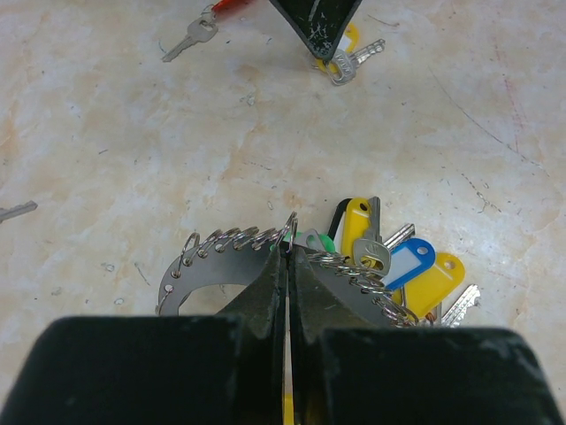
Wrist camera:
depth of pixel (226, 155)
Answer: 24.6 cm
Camera-to-pixel (84, 74) range?
Answer: 29.0 cm
please estimate depth for pixel (493, 211)
Answer: 20.9 cm
